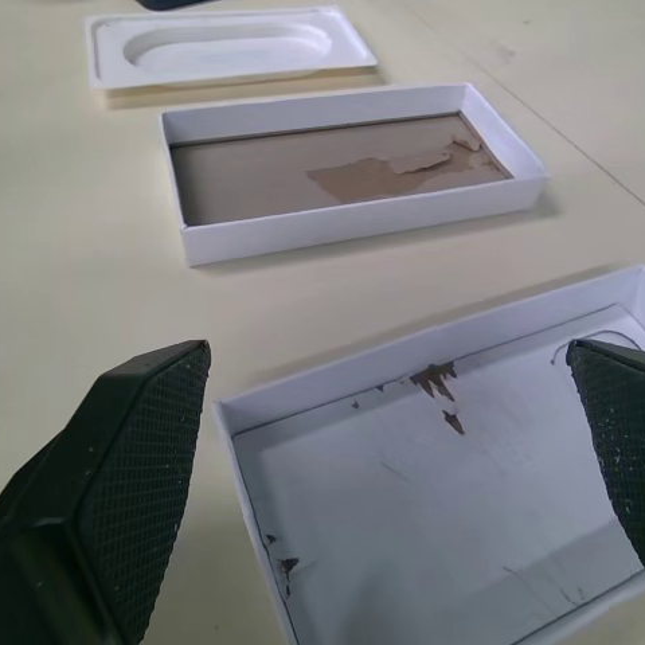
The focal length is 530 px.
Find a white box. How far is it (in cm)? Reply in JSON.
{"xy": [280, 231], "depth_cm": 23.4}
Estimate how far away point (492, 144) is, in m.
0.31
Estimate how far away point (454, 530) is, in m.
0.17
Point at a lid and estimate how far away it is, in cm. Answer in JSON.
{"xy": [137, 50], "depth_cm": 35.7}
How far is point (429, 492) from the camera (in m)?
0.18
